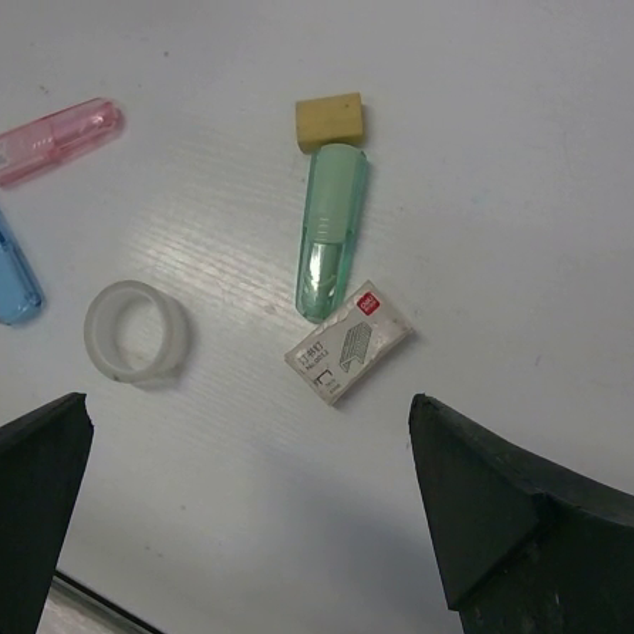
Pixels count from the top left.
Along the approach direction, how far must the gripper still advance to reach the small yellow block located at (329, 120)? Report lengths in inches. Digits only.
6.8
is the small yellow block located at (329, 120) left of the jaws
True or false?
False
